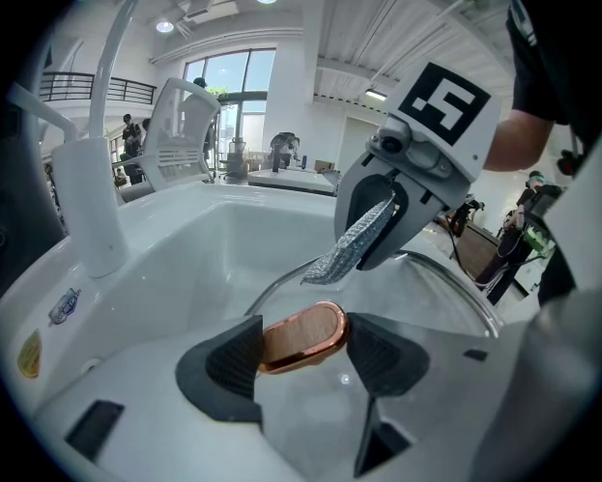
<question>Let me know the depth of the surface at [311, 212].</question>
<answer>26.6 cm.</answer>
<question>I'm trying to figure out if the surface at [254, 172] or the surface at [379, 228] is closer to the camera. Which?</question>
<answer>The surface at [379, 228].</answer>
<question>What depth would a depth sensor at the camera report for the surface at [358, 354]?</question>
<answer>6.7 cm.</answer>
